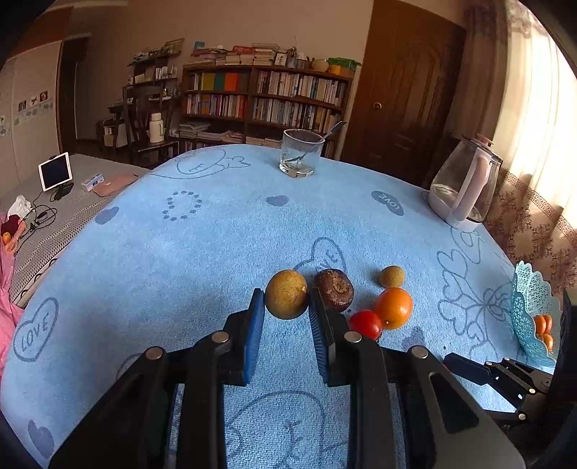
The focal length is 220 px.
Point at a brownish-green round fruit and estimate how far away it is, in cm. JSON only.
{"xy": [287, 292], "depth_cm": 11.4}
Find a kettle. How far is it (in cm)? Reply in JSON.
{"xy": [461, 191], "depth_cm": 30.8}
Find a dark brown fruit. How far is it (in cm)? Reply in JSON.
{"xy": [335, 287], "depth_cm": 18.5}
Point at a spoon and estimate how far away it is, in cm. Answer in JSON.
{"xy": [339, 124], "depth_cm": 32.4}
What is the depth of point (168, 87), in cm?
192.3
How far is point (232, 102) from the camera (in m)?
1.75
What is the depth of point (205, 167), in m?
0.35
